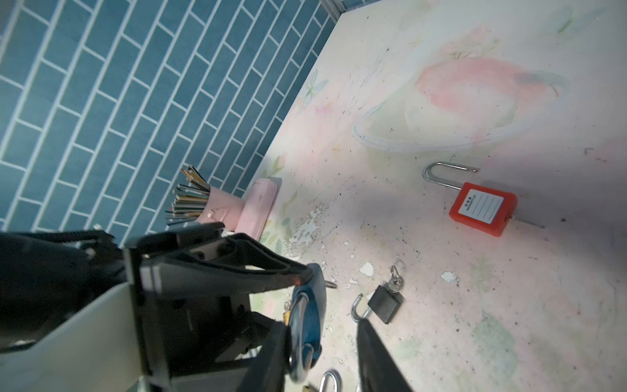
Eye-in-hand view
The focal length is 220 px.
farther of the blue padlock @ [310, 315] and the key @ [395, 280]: The key.
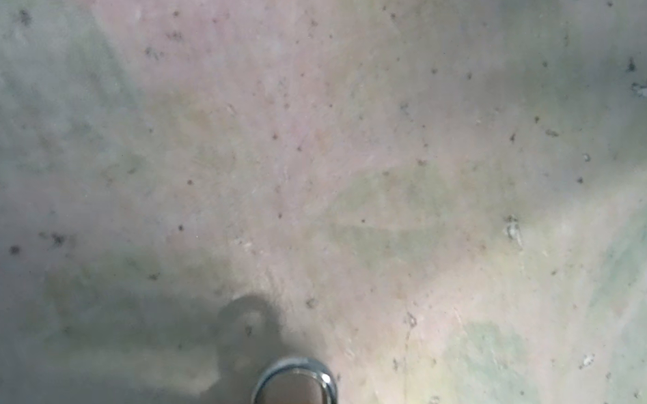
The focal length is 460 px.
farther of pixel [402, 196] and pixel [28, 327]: Pixel [402, 196].
